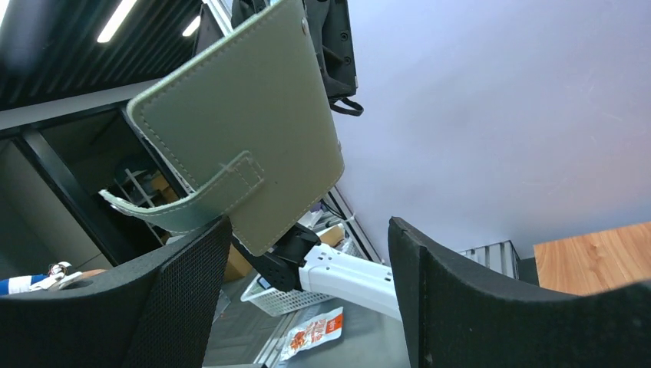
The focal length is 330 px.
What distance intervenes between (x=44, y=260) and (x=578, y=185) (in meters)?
4.747

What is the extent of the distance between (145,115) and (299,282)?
420 mm

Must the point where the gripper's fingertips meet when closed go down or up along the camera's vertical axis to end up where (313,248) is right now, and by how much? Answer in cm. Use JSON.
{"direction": "down", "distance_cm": 8.3}

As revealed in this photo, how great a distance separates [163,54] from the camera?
13.674 ft

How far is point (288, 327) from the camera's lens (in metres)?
0.838

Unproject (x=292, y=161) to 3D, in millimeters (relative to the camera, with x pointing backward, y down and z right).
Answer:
(-159, -10, -14)

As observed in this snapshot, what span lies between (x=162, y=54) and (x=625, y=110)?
467.2cm

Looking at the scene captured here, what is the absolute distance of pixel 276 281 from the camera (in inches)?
19.70

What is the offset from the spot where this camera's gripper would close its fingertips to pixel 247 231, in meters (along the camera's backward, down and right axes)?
(-0.004, 0.003, -0.029)

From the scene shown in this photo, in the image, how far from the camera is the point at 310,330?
0.756 m

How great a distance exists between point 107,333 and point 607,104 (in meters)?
0.675

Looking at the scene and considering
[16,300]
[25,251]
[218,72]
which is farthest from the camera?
[25,251]

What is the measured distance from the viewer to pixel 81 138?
157.35 inches

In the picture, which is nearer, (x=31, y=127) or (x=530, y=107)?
(x=530, y=107)

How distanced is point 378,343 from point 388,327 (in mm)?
39

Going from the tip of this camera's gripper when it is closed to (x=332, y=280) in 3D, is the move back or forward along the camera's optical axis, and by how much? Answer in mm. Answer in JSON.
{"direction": "forward", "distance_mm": 313}

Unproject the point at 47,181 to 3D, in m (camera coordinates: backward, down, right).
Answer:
(-3.414, -0.008, -2.868)

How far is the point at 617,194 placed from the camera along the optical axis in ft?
1.806

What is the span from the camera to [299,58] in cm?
13.8

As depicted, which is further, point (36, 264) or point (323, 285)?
point (36, 264)

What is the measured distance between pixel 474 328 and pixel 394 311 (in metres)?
0.396

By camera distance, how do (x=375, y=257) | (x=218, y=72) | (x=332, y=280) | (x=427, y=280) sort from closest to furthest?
(x=427, y=280), (x=218, y=72), (x=332, y=280), (x=375, y=257)

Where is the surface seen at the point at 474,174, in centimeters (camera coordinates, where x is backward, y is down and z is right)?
(-63.8, -1.5, 29.4)

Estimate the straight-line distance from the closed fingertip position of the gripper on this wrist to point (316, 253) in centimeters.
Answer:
35.9

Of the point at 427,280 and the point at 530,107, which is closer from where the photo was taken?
the point at 427,280

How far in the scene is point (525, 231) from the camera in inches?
25.34

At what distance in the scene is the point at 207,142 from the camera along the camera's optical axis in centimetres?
12.2
